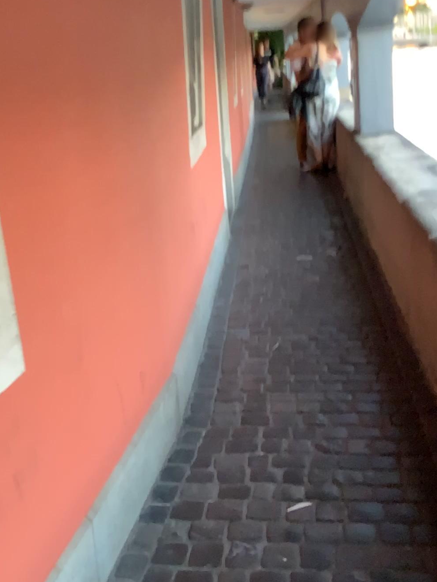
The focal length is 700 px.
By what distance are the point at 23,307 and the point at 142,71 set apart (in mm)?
1106

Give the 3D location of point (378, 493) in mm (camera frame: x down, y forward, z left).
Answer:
(628, 2182, -498)

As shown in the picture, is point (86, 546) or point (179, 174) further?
point (179, 174)

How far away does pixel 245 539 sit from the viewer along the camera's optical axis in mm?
2032

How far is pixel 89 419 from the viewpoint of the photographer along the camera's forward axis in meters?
1.87

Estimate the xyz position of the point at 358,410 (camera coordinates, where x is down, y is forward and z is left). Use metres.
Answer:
(0.46, 2.69, -0.54)

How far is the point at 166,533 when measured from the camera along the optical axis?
2087 millimetres

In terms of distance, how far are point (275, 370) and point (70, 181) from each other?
5.29 feet

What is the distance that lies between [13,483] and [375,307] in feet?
8.64

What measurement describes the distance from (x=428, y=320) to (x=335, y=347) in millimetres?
612

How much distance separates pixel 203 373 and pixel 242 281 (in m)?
1.35

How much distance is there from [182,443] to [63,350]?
98 centimetres

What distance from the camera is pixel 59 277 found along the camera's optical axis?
1678 millimetres

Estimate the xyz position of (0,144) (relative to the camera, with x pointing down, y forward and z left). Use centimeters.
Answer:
(-29, 139, 44)

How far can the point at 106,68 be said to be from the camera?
192 cm

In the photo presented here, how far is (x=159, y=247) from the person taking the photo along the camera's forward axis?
2529mm

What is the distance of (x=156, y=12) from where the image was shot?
2.52 metres

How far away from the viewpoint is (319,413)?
2.69 metres

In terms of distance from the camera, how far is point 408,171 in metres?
4.16
